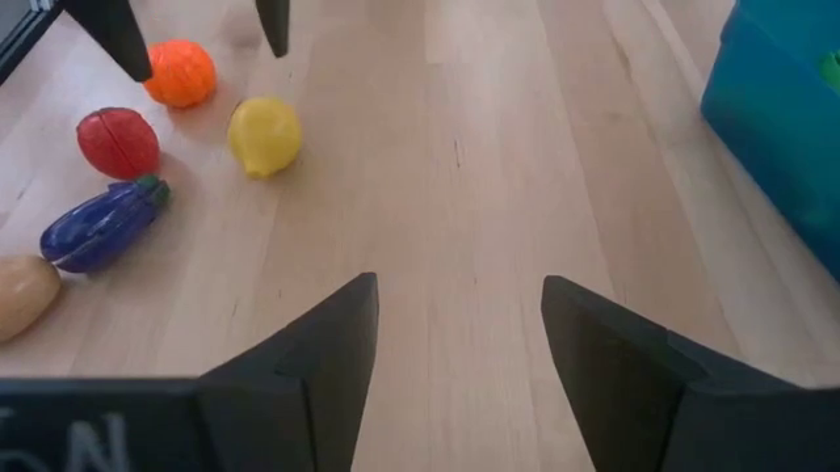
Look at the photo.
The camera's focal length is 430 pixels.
**A point one quarter of the way from the yellow lemon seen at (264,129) toward the blue tupperware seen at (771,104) lies on which side of the yellow lemon, right or left?**
right

**If you scanned the image starting at its right edge, which would you reach last, the potato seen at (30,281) or the yellow lemon?**
the potato

**To drag the blue tupperware away from the potato, should I pull it rightward in the picture?**
yes

